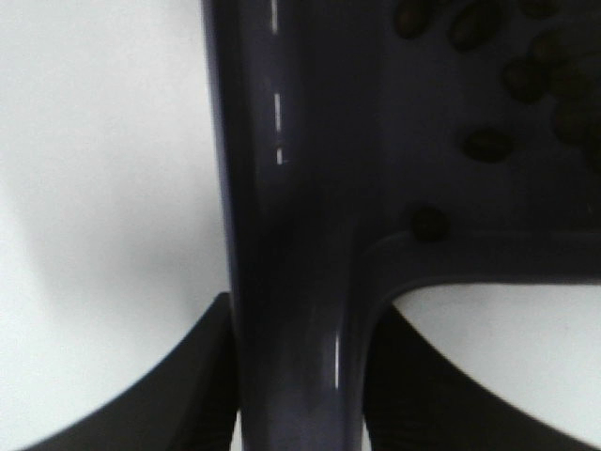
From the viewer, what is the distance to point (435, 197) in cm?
10.6

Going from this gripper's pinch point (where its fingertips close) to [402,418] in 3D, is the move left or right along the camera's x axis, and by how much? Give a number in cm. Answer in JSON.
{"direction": "right", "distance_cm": 1.8}

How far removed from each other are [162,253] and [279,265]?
33 millimetres

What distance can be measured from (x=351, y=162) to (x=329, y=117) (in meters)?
0.011

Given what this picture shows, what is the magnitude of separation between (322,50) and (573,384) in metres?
0.113

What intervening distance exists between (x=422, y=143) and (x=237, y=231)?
0.048 m

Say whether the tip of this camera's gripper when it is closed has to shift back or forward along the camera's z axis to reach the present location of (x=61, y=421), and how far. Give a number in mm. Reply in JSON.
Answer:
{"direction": "forward", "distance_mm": 22}

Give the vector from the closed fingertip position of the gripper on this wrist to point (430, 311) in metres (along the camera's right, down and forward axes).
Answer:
(0.035, -0.003, 0.004)

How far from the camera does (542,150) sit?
0.333 ft

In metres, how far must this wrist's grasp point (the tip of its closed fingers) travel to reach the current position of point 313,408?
0.022

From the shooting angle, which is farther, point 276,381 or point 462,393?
point 276,381

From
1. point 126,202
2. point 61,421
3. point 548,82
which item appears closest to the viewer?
point 548,82

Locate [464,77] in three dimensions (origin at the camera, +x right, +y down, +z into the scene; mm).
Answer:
(35, -27, 98)

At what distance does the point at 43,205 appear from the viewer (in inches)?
4.72

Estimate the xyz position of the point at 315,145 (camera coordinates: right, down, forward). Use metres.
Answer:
(0.004, -0.013, 0.104)

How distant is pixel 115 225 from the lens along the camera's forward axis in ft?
0.396

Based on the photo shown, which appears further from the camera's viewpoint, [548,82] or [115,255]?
[115,255]

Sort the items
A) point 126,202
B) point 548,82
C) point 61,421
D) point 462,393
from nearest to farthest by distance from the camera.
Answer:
point 462,393 → point 548,82 → point 126,202 → point 61,421

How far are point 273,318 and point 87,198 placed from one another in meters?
0.056

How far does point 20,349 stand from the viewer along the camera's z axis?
135 millimetres

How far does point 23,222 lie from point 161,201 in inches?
1.46

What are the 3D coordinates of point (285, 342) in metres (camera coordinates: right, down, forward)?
(-0.003, 0.035, 0.118)

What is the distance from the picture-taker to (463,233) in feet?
0.357

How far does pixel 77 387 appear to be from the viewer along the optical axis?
0.138 metres

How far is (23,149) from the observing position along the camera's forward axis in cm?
11.5

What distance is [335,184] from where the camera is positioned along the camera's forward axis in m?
0.106
